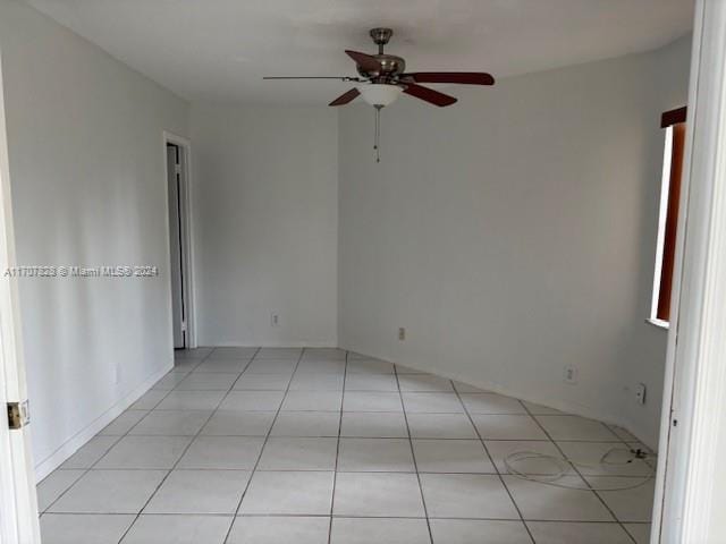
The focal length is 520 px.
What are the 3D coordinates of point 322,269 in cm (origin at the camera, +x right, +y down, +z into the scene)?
(-42, -3, 535)

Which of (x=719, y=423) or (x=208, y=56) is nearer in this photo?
(x=719, y=423)

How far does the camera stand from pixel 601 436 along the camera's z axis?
3.33m

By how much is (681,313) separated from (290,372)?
153 inches

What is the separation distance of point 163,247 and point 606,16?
368 centimetres

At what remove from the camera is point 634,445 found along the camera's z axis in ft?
10.5

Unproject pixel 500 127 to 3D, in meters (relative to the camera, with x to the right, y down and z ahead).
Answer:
(1.05, -1.10, 3.95)

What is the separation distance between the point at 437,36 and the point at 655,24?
114 centimetres

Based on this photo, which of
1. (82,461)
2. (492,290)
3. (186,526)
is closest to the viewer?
(186,526)

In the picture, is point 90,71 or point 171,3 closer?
point 171,3

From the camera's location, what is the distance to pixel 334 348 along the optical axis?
5.43m

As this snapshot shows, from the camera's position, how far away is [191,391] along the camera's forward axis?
4156 mm

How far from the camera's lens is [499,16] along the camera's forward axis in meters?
2.67

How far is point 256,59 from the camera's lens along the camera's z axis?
3.50 m

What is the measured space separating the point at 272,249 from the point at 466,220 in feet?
6.89

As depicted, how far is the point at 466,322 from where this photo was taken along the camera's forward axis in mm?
4320

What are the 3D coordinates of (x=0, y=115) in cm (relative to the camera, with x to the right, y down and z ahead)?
(-82, -35, 117)

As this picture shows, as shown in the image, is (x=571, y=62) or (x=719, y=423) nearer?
(x=719, y=423)

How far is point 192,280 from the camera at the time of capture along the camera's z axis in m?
5.29

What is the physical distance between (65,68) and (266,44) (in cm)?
115

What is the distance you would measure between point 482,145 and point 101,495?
3.43m

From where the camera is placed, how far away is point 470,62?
3.56 m

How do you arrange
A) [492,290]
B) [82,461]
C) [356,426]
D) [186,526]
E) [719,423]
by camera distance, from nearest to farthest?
[719,423]
[186,526]
[82,461]
[356,426]
[492,290]
